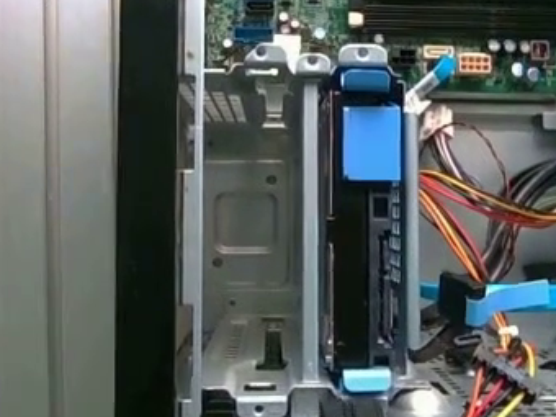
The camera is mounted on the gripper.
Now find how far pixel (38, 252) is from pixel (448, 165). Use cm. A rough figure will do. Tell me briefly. Best guess: 24 centimeters.
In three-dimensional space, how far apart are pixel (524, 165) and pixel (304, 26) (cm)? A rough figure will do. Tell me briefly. Close to 16 centimeters.
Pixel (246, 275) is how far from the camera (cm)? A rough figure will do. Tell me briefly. Close to 38 centimeters.
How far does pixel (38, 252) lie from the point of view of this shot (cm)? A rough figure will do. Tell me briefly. About 39 centimeters.
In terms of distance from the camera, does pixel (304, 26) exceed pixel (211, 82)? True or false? true
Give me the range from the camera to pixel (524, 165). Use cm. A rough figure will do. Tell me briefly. Pixel (524, 165) sits about 38 centimeters away.
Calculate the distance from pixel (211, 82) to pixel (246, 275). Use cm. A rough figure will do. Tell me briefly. The distance is about 16 centimeters.
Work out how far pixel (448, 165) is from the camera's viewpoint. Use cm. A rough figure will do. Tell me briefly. It's roughly 35 centimeters from the lens.
